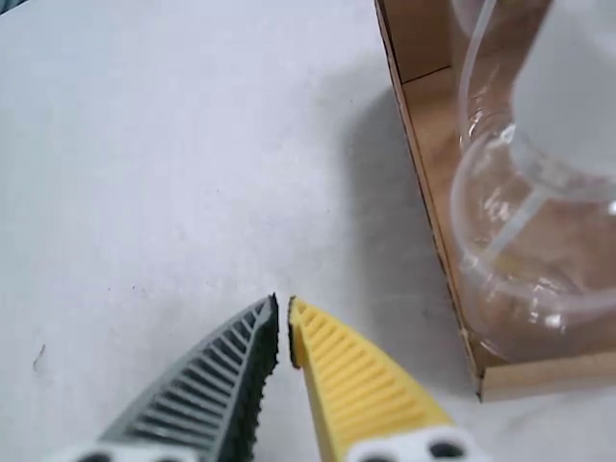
Prompt: What's the depth to the spot at (x=64, y=428)? Give it in centimetres. Tell me briefly.
Response: The spot at (x=64, y=428) sits about 19.9 centimeters away.

Prompt: Between the spot at (x=357, y=406) and the spot at (x=473, y=139), what's closest to the camera? Tell me briefly.
Response: The spot at (x=357, y=406) is nearer.

Prompt: Can you see whether the spot at (x=9, y=61) or the spot at (x=166, y=129) is farther from the camera? Tell me briefly.
Response: The spot at (x=9, y=61) is farther.

Prompt: The spot at (x=192, y=188) is it farther from camera than the spot at (x=373, y=441)? Yes or no?
Response: yes

Prompt: Distance of the spot at (x=192, y=188) relative to the spot at (x=9, y=61)? Give it in centimetres. Tell me briefly.
Response: That's roughly 24.4 centimeters.

Prompt: how far away is the spot at (x=473, y=139) from the spot at (x=166, y=129)
Give it in centimetres. Tell me briefly.
Response: 17.2 centimeters

Prompt: How far is it from the spot at (x=64, y=428) over to the spot at (x=357, y=406)? Give it in centimetres. Tell me briefly.
Response: Around 17.1 centimeters.

